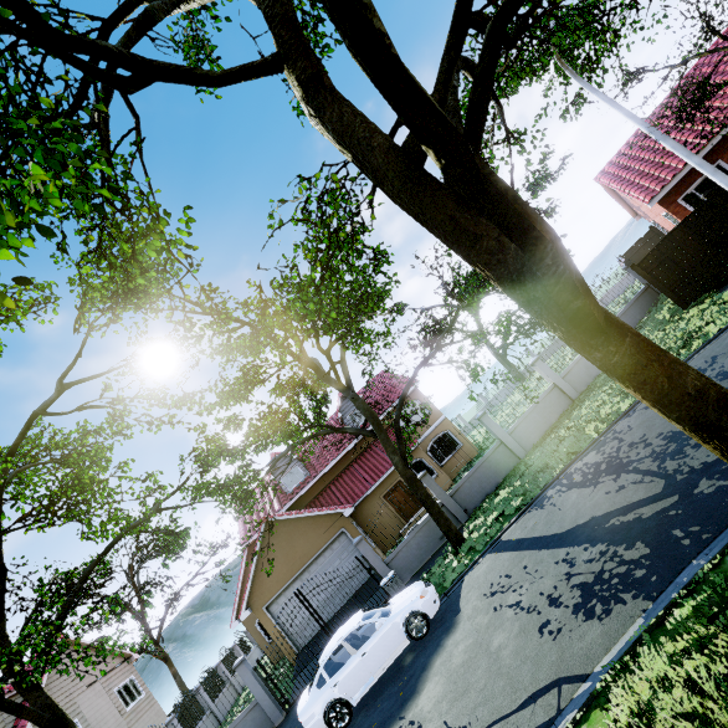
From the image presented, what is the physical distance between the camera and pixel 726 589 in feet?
14.9

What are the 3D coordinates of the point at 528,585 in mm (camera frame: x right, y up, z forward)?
(3390, -4568, 8055)

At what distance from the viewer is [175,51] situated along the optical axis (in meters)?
7.86

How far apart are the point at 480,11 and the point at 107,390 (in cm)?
1515

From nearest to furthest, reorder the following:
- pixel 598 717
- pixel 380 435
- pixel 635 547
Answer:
pixel 598 717 < pixel 635 547 < pixel 380 435

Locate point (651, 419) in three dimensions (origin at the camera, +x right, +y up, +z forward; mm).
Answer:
(7185, -1392, 9787)

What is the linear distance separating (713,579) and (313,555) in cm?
1752

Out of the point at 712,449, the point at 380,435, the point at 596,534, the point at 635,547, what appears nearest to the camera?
the point at 712,449

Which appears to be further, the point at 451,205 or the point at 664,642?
the point at 664,642

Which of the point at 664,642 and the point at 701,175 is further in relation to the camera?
the point at 701,175

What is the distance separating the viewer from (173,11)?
5.32 metres

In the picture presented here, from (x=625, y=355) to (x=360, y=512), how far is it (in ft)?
73.5

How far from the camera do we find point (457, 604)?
10150 mm

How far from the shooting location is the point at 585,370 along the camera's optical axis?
18004 mm

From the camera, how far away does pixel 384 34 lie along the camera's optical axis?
81.4 inches

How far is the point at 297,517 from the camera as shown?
1994 centimetres

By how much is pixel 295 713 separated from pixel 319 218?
15.6 metres

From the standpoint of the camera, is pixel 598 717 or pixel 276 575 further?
pixel 276 575

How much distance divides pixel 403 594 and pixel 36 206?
11677 millimetres

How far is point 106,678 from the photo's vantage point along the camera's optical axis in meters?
22.5

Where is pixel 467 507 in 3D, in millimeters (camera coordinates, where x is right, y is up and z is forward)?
(4265, -5902, 16149)

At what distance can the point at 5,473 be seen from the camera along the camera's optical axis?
489 inches

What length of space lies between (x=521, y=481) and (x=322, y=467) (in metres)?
15.2
